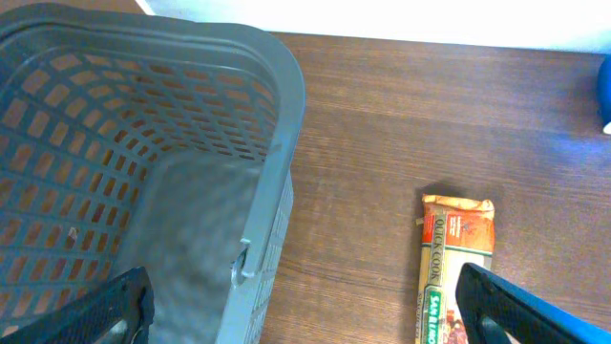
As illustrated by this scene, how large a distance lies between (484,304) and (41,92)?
39.8cm

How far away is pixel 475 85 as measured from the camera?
1.661ft

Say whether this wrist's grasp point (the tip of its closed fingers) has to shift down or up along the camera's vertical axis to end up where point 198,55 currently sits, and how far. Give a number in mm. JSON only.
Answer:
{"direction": "up", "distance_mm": 130}

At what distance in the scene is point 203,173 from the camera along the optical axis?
0.482 metres

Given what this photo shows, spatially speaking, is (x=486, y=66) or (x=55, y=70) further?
(x=486, y=66)

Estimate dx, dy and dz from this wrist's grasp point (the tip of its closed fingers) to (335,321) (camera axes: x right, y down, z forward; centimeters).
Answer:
(4.1, 17.1, 33.0)

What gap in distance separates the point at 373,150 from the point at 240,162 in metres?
0.211

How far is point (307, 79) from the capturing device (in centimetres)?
54.6

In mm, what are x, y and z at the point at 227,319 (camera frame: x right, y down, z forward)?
(-46, 86, 180)

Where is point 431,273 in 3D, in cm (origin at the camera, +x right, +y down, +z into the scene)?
(16.4, 13.3, 40.6)

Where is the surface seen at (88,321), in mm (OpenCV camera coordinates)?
(-50, 34, 70)

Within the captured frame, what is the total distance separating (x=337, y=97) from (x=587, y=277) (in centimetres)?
43.3

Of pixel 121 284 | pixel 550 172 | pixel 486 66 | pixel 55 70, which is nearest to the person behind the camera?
pixel 121 284

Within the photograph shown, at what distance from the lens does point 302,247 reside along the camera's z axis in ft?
1.509

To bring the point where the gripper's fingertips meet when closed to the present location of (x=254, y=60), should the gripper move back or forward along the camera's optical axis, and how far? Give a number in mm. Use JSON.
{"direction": "forward", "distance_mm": 140}

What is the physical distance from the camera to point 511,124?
48.0 cm

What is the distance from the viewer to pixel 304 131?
1.697 ft

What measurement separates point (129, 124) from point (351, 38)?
1.297 ft

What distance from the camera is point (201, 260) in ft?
1.444

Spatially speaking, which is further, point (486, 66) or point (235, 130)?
point (486, 66)

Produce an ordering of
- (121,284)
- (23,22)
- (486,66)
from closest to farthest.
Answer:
(121,284) → (23,22) → (486,66)

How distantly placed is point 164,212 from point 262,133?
0.718ft

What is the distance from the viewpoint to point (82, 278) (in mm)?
391

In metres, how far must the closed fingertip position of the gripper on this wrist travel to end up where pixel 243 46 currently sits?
0.191

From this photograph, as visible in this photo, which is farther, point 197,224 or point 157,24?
point 197,224

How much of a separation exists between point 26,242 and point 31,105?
0.478 feet

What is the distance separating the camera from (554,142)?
464mm
